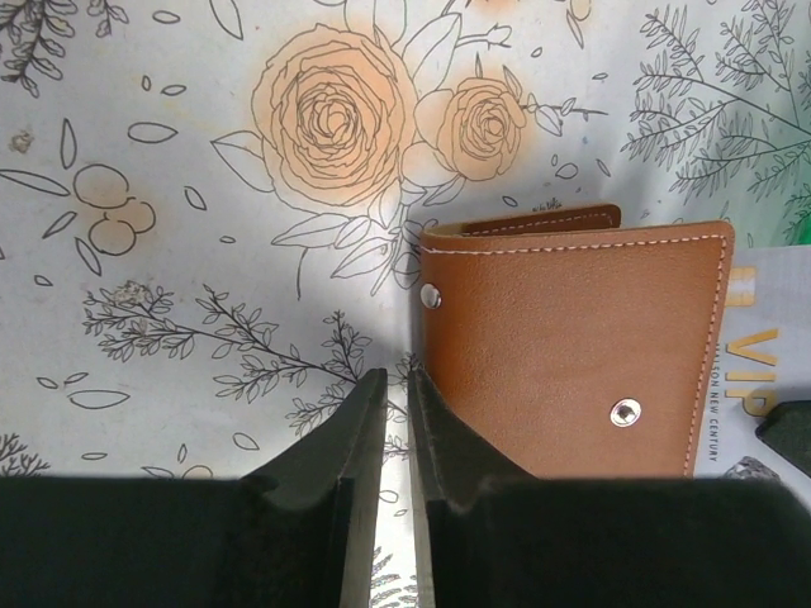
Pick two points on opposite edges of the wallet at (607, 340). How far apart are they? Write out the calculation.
Actual size ≈ 7.6 cm
Endpoints: (423, 340), (716, 340)
Apparent size = 716 - 423 = 293 px
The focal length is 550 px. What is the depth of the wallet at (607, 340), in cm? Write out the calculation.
Depth = focal length * actual size / apparent size = 550 * 7.6 / 293 = 14.3 cm
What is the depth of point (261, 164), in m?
0.118
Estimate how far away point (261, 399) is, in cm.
13.5
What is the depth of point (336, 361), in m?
0.143
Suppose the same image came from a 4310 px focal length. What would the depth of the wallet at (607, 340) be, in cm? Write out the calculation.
Depth = focal length * actual size / apparent size = 4310 * 7.6 / 293 = 111.8 cm
